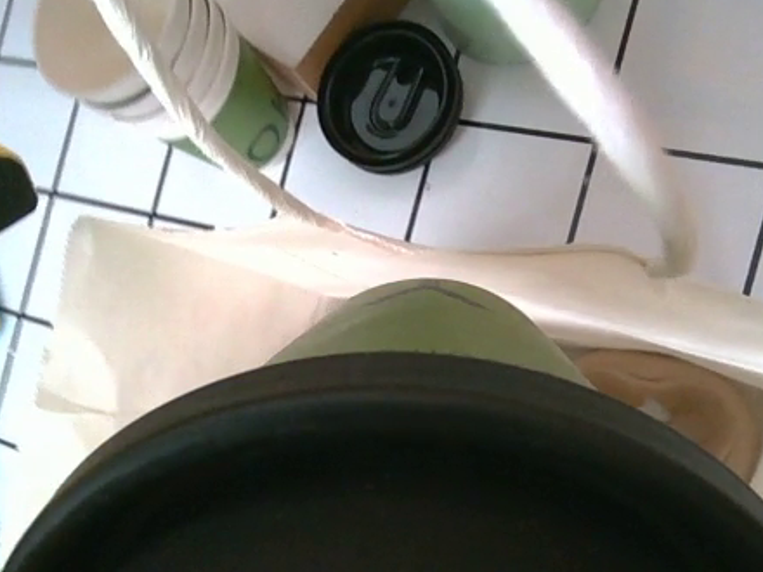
Could you tell me the width of the black lid at pixel [392, 92] (inches)? Tell me briefly. Answer: 3.6 in wide.
Let me know the depth of the black lid at pixel [392, 92]. I need it in inches. Answer in a sentence. Answer: I'd estimate 16.9 in.
